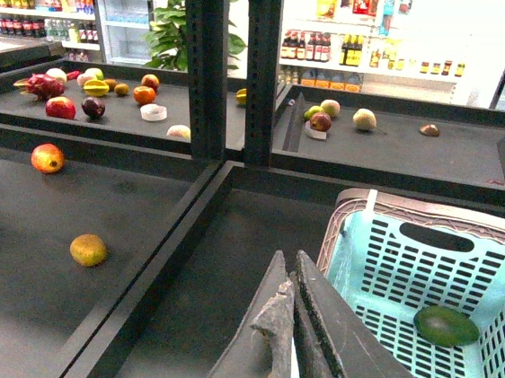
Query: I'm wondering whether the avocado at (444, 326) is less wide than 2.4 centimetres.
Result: Nope
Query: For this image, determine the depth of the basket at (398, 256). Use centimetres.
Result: ~57.5 centimetres
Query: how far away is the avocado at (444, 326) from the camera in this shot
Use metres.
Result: ~0.553 metres
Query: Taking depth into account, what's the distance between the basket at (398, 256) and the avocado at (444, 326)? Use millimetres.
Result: ~125 millimetres
